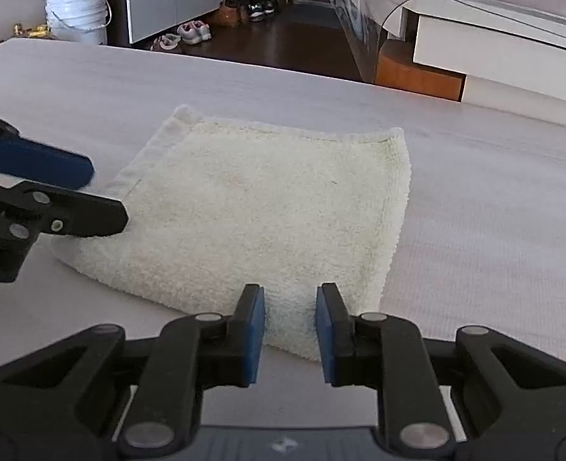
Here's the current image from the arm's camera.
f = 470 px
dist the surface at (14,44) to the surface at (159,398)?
Close to 57.3cm.
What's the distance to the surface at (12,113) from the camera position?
32.0cm.
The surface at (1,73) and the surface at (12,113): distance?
Estimated: 11.8cm.
